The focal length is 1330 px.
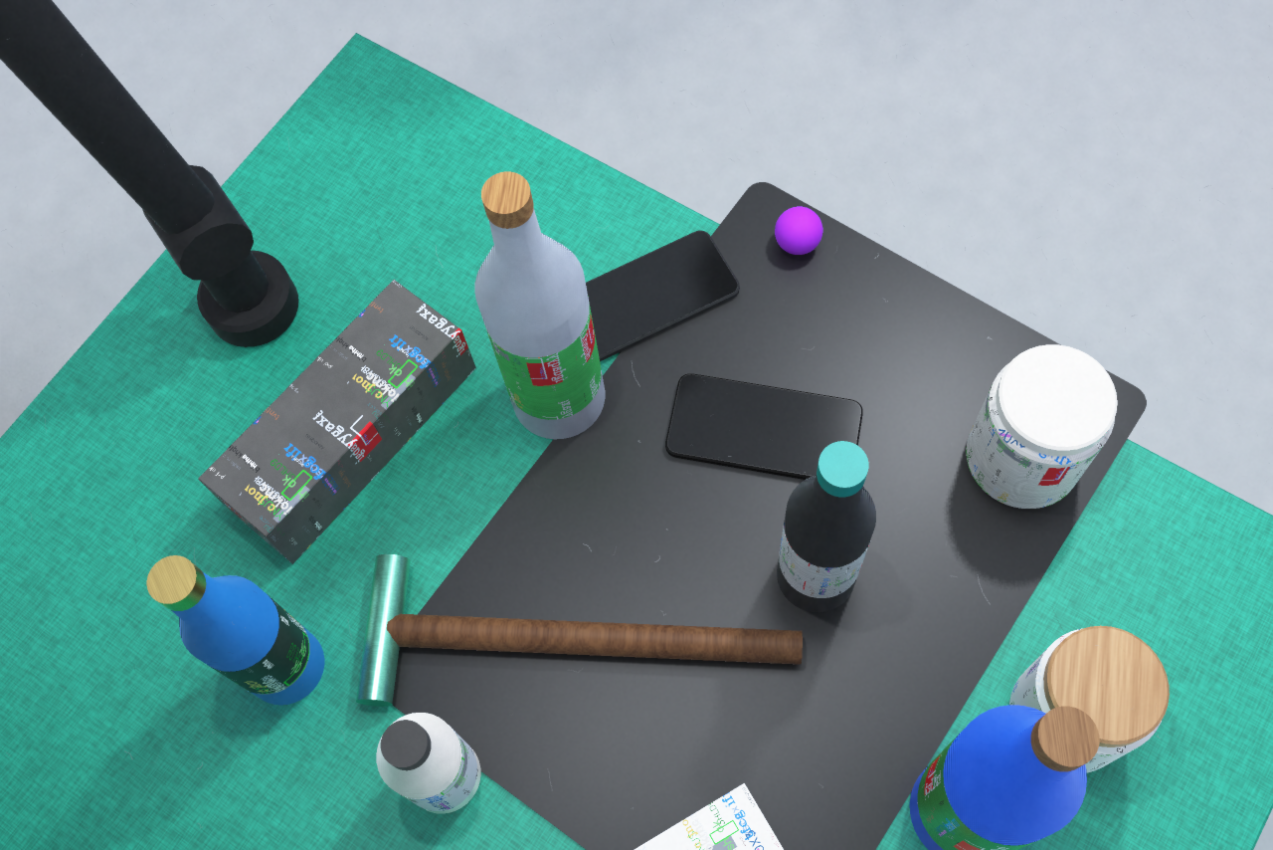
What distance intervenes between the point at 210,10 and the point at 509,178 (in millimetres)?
1629

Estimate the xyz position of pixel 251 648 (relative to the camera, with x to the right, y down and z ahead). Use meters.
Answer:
(-0.253, 0.146, 0.871)

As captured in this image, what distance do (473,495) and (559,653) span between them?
0.497ft

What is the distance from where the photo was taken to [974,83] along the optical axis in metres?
2.073

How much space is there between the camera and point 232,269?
102.0 centimetres

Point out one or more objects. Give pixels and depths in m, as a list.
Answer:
- phone [757,425]: 1.053 m

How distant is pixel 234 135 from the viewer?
2.108 m

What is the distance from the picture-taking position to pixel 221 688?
100.4cm

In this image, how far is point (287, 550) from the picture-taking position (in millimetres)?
1018

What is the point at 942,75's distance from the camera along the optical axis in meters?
2.082

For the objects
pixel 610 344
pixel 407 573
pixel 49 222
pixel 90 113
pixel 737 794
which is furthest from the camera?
pixel 49 222

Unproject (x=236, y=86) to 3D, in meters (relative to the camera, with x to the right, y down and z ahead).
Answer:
(-0.647, -0.547, 2.146)

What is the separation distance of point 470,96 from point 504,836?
647 millimetres

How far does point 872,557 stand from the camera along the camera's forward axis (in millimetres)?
1015

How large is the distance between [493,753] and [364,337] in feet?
1.090

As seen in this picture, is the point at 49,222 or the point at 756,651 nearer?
the point at 756,651

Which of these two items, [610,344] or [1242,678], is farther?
[610,344]

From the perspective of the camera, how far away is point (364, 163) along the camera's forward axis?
46.56 inches
